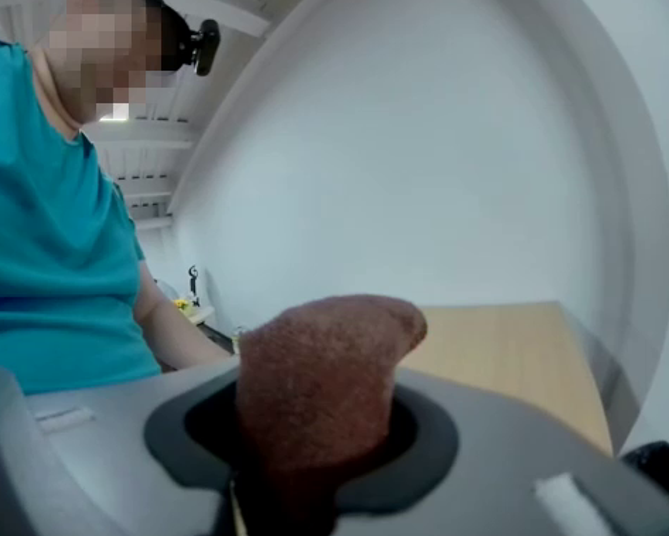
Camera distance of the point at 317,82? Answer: 0.96 m.
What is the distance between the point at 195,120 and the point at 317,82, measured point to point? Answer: 1.78 m.
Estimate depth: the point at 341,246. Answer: 1.17 m.
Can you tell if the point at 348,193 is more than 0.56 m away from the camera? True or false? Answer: True.
